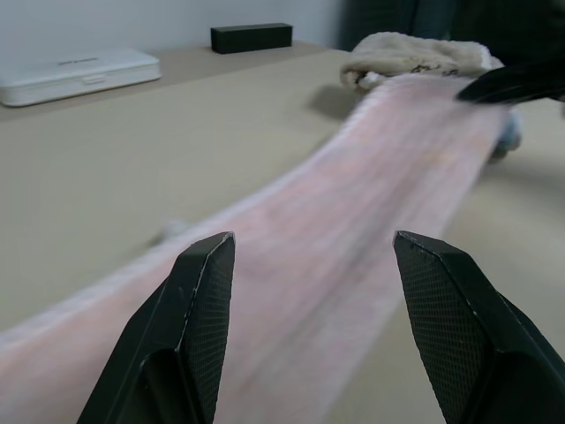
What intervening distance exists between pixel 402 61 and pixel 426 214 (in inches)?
8.43

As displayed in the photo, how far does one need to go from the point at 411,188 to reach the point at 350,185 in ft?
0.14

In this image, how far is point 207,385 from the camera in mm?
70

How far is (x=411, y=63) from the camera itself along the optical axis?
0.37 meters

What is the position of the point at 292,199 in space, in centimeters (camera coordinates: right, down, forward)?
(0.8, -1.0, 24.7)

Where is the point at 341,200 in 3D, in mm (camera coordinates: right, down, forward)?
(42, -9, 246)

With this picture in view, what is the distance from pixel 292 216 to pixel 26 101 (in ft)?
1.19

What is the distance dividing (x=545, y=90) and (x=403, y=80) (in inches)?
4.31

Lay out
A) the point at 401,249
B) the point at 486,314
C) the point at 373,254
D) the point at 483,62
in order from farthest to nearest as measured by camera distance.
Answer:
the point at 483,62 > the point at 373,254 > the point at 401,249 > the point at 486,314

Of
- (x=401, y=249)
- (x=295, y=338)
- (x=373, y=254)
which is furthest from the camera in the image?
(x=373, y=254)

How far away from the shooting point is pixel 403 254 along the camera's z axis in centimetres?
10.1

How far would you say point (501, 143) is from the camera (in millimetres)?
334

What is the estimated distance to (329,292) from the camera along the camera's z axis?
182 mm

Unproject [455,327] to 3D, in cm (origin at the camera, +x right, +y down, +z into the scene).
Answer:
(3.4, 2.2, 6.9)

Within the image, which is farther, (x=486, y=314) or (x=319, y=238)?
(x=319, y=238)

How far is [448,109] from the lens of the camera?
0.27m

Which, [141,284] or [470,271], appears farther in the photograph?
[141,284]

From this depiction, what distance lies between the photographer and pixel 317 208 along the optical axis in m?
0.24

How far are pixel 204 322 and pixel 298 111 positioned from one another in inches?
15.03

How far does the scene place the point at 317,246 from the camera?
208 mm

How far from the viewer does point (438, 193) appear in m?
0.24

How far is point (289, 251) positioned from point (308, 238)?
0.02 meters

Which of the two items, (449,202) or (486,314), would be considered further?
(449,202)
